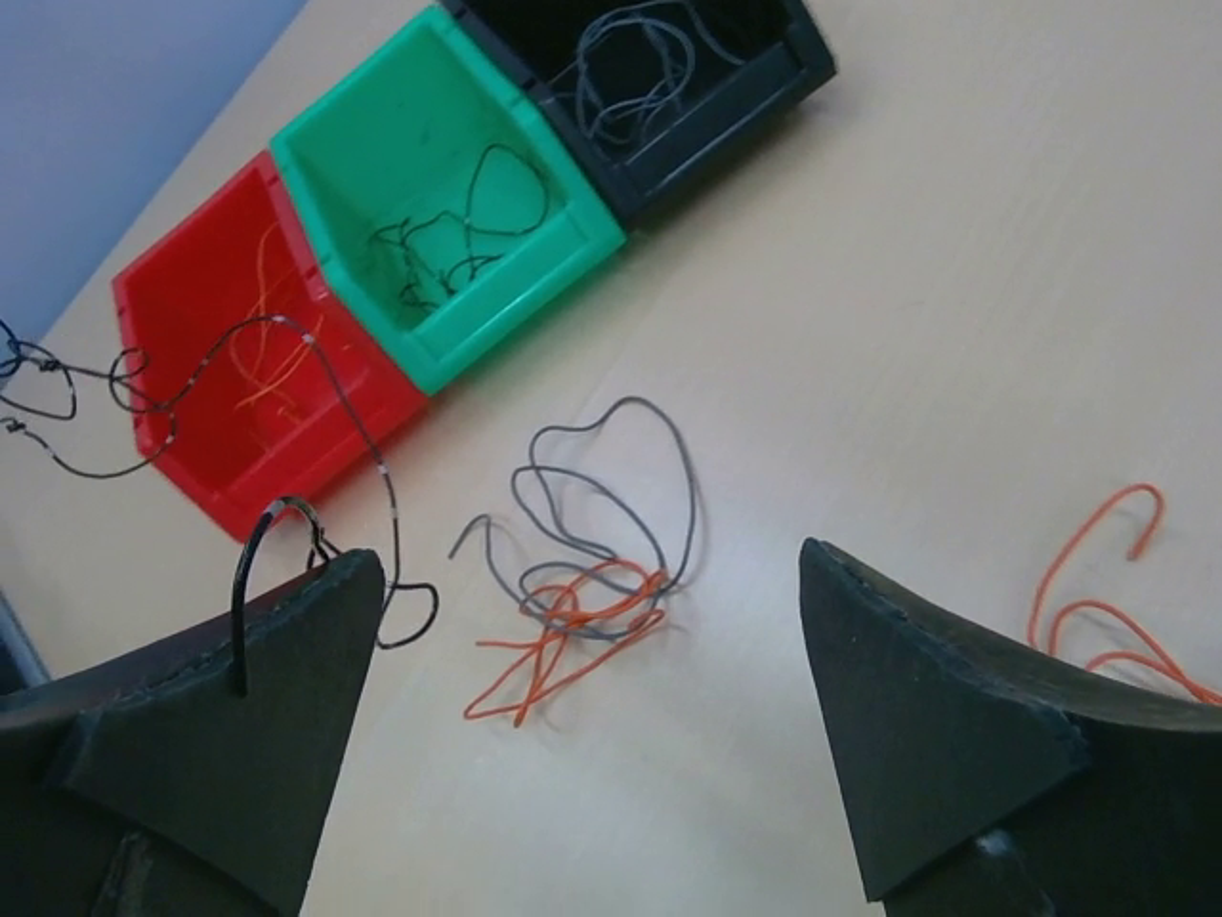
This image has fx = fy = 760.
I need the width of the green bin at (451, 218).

11.9 centimetres.

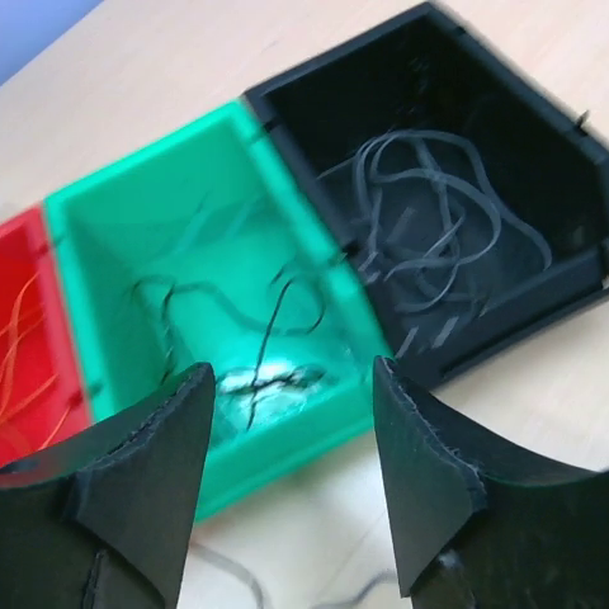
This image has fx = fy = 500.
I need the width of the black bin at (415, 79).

11.7 centimetres.

